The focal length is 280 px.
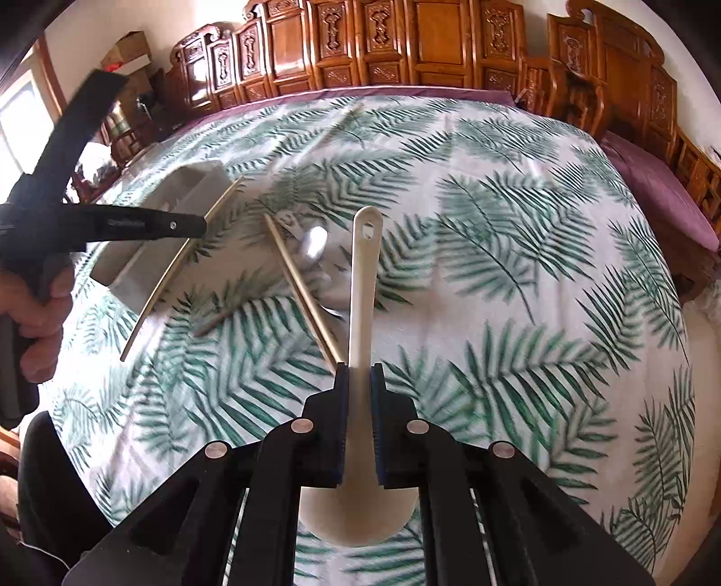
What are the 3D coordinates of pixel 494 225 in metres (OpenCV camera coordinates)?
(0.123, -0.072, 0.224)

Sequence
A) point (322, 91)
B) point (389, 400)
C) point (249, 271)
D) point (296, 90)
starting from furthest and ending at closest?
point (296, 90), point (322, 91), point (249, 271), point (389, 400)

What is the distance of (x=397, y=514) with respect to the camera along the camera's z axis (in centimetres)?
9.7

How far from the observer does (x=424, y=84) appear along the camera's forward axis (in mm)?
858

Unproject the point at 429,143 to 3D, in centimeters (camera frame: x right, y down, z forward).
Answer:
(9.5, -21.7, 32.0)

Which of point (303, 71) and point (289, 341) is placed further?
point (303, 71)

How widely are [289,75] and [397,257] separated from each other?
53.77 inches

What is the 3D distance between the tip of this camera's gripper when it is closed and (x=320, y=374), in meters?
0.053

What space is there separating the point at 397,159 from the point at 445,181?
0.241ft

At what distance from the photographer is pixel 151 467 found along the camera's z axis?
145mm

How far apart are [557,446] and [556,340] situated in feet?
0.243

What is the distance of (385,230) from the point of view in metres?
0.237

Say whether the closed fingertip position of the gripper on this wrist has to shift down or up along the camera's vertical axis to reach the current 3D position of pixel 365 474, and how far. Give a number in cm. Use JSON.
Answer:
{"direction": "down", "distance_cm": 3.1}

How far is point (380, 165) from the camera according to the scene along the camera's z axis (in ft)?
0.982

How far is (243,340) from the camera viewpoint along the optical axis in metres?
0.198

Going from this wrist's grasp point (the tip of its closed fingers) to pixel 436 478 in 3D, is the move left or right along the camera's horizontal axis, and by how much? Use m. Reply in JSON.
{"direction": "right", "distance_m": 0.018}

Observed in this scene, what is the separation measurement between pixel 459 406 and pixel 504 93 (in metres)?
1.141

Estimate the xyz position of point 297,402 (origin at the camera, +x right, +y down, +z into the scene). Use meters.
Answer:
(-0.039, 0.062, 0.167)

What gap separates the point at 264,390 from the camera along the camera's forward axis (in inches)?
6.85

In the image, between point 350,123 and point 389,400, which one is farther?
point 350,123

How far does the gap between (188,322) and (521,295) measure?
10.94 inches

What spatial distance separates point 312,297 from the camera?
0.208m

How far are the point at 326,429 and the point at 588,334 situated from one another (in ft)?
0.649

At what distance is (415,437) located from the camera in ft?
0.248

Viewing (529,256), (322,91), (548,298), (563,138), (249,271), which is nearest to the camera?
(548,298)

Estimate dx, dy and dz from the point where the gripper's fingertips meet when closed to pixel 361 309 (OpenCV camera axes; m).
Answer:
(0.000, -0.034, 0.001)

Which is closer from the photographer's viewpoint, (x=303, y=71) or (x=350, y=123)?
(x=350, y=123)
